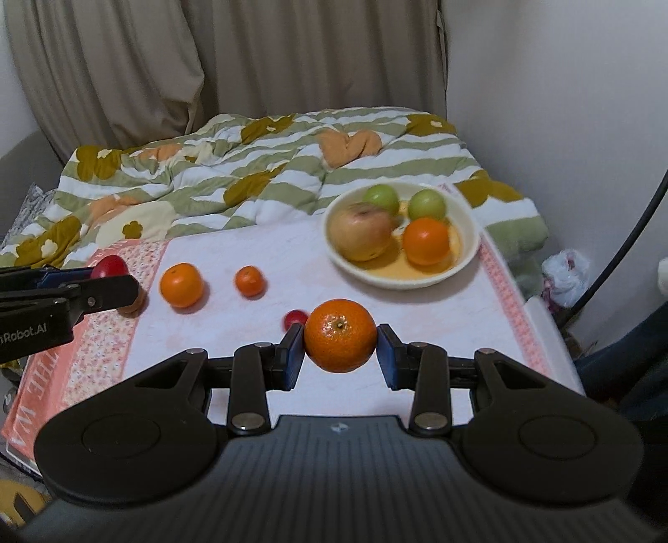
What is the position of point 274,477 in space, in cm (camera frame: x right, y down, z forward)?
(-1.1, 3.6, 4.1)

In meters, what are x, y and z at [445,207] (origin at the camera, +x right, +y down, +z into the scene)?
(0.138, -0.064, 0.380)

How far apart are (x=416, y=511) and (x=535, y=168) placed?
0.988 m

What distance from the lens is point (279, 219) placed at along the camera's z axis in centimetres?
71.9

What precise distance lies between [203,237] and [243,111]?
116.0 centimetres

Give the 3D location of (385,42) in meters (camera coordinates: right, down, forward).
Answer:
(0.221, -0.995, 1.189)

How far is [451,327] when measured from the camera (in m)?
0.304

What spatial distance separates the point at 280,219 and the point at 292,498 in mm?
707

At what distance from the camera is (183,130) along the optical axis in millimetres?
1306

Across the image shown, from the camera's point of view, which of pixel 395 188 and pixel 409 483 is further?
pixel 395 188

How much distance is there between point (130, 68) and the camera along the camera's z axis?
0.974 m

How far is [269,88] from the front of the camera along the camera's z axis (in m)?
1.304

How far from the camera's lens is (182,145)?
3.569ft

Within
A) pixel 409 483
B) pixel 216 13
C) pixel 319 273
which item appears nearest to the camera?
pixel 409 483

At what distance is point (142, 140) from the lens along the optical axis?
4.042ft

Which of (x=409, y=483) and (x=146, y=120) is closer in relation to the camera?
(x=409, y=483)

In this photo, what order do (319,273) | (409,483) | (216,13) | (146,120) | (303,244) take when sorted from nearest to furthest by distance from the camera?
(409,483) < (319,273) < (303,244) < (216,13) < (146,120)

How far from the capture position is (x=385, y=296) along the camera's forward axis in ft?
1.124

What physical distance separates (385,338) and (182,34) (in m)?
1.422

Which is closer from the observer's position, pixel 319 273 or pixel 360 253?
pixel 360 253

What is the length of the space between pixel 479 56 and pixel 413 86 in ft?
1.632

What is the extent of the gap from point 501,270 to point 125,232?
0.912 m

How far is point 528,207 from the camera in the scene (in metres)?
0.560
